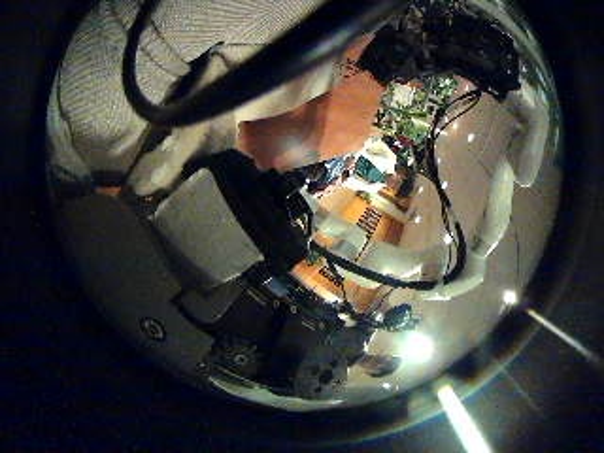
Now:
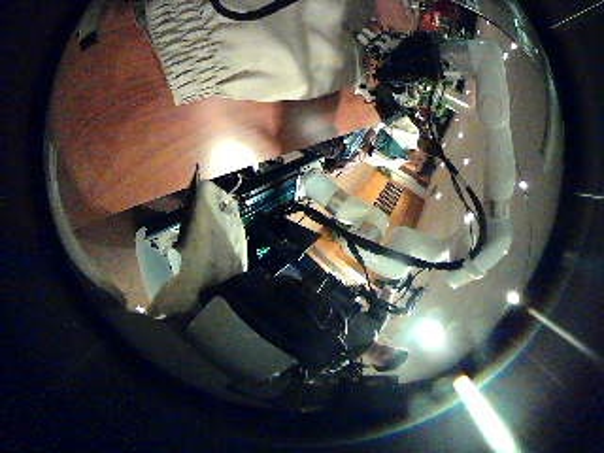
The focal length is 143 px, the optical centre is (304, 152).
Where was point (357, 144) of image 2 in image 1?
[338, 169]
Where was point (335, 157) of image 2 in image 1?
[317, 180]
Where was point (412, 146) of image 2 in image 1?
[390, 171]
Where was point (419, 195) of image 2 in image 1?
[399, 219]
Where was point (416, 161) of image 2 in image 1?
[393, 185]
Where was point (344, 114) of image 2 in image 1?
[327, 140]
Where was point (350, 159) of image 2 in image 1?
[331, 182]
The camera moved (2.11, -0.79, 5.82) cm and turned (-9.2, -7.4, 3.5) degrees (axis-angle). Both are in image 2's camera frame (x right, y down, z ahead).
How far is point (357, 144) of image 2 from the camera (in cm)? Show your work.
Same point in image 1: (338, 169)
Lens distortion: small
Without the rotation = (338, 169) rotated by (9.2, 7.4, -3.5) degrees = (358, 143)
Shift in x = 358 - 357 = 1 px, too small to triangulate
Depth by eye ~ 95.0 cm
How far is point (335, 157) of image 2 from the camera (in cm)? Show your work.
Same point in image 1: (317, 180)
Lens distortion: small
Without the rotation = (317, 180) rotated by (9.2, 7.4, -3.5) degrees = (337, 156)
Shift in x = 337 - 335 = 2 px, too small to triangulate
Depth by eye ~ 95.6 cm
